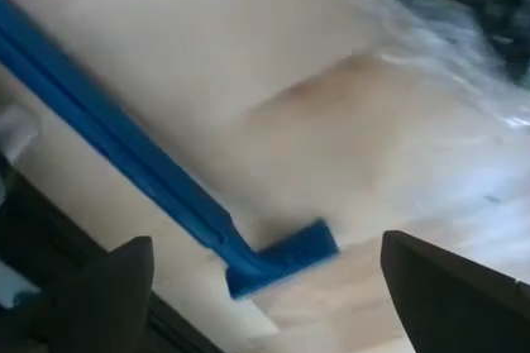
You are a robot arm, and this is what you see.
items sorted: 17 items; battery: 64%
(1) What's the straight-line gap from fingertip to the thin blue razor @ [123, 161], in cm?
Solution: It's 4.4 centimeters.
(2) Lateral shift needed to align the end effector with the spot @ [483, 9], in cm?
Solution: About 4.0 centimeters right.
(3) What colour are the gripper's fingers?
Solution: Black
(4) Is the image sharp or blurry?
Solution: Blurry
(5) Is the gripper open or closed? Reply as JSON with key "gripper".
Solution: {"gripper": "open"}
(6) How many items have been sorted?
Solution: 17 items have been sorted.
